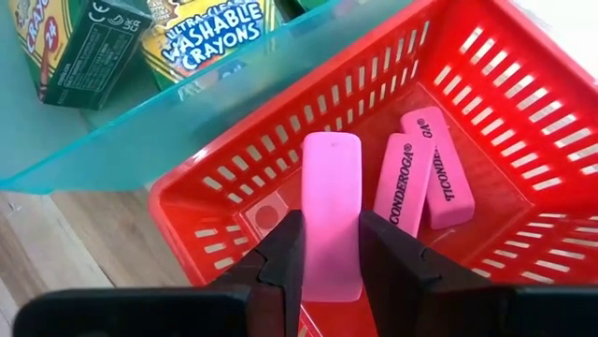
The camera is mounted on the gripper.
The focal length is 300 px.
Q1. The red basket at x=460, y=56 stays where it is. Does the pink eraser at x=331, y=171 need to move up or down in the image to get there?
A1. Up.

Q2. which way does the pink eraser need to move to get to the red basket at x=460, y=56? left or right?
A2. Right.

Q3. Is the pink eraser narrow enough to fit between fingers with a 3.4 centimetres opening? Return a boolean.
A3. True

